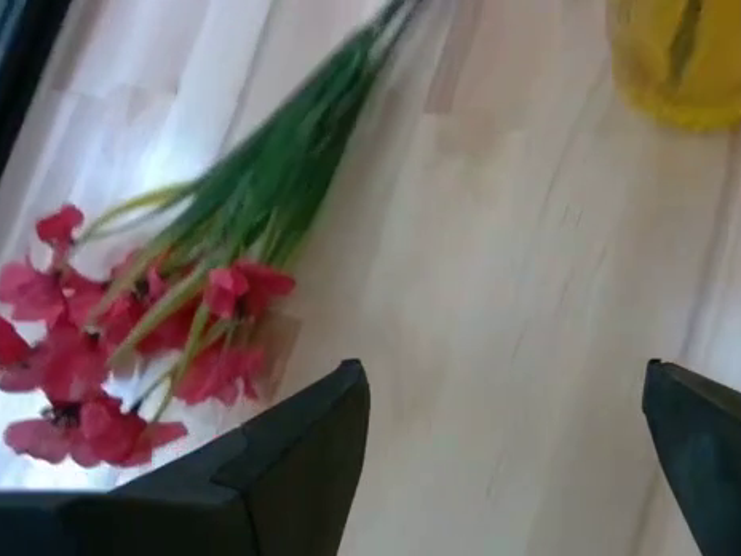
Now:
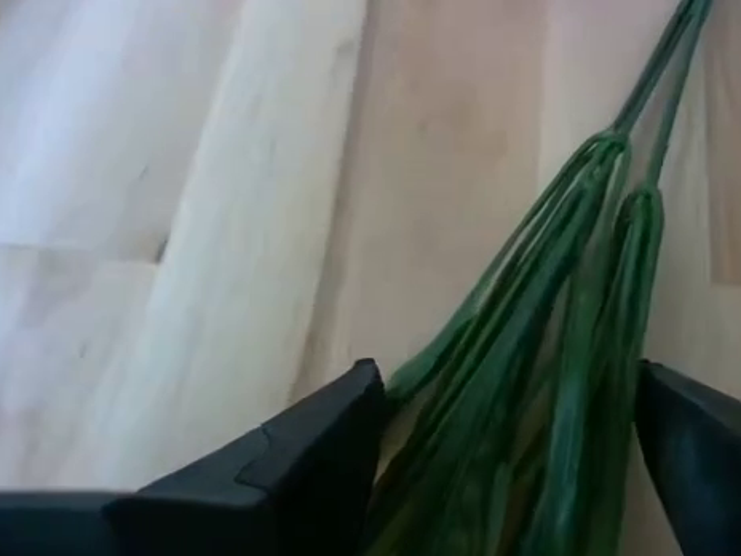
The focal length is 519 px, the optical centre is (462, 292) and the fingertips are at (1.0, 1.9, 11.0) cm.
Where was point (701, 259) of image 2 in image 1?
[421, 98]
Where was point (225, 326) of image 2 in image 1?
[196, 126]
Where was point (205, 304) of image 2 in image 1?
[191, 115]
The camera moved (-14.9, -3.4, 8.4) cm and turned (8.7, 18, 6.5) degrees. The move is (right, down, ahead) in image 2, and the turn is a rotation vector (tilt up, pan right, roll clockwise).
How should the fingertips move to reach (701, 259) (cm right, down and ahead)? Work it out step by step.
Match in image 1: (421, 98)
Lens distortion: small
With the camera's turn undone = (421, 98) rotated by (-8.7, -18, -6.5) degrees = (234, 187)
Shift in x = 234 − 701 = -467 px
Pixels from centre = 234 − 462 = -228 px
Depth = (focal length × move right − pixels from centre × move ahead) ÷ shift = (519 × (-14.9) − (-228) × 8.4) ÷ (-467) = (-7733.1 − (-1915.2)) ÷ (-467) = -5817.9 ÷ (-467) = 12.5 cm
Right of the camera = (x − centre x) × depth ÷ focal length = (701 − 462) × 12.5 ÷ 519 = 5.8 cm
Down from the camera = (y − centre y) × depth ÷ focal length = (259 − 292) × 12.5 ÷ 519 = -0.8 cm
From the fingertips = (right, down, depth) − fingertips = (5.8, -0.8, 12.5) − (1.0, 1.9, 11.0) = (4.8, -2.7, 1.5) cm
Between the fingers? no
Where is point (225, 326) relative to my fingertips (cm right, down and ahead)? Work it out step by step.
Match in image 1: (196, 126)
Lens distortion: small
With the camera's turn undone = (196, 126) rotated by (-8.7, -18, -6.5) degrees = (-61, 227)
Shift in x = -61 − 225 = -286 px
Pixels from centre = -61 − 462 = -523 px
Depth = (focal length × move right − pixels from centre × move ahead) ÷ shift = (519 × (-14.9) − (-523) × 8.4) ÷ (-286) = (-7733.1 − (-4393.2)) ÷ (-286) = -3339.9 ÷ (-286) = 11.7 cm
Right of the camera = (x − centre x) × depth ÷ focal length = (225 − 462) × 11.7 ÷ 519 = -5.3 cm
Down from the camera = (y − centre y) × depth ÷ focal length = (326 − 292) × 11.7 ÷ 519 = 0.8 cm
From the fingertips = (right, down, depth) − fingertips = (-5.3, 0.8, 11.7) − (1.0, 1.9, 11.0) = (-6.3, -1.1, 0.7) cm
Between the fingers? no
